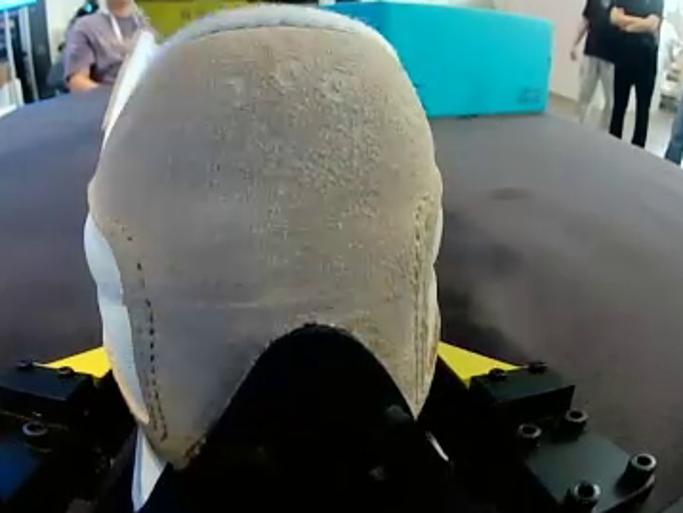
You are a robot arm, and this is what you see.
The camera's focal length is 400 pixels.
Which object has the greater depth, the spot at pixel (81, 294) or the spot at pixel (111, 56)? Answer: The spot at pixel (111, 56).
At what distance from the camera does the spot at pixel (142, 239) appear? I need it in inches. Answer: 2.4 in.
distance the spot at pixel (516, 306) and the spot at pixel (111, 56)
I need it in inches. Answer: 69.8 in.
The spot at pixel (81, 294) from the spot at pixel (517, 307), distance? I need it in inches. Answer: 8.4 in.
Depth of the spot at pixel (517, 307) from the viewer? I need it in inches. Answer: 7.0 in.
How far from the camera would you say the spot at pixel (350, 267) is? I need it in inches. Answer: 2.7 in.
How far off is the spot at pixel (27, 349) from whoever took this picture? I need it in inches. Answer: 5.3 in.
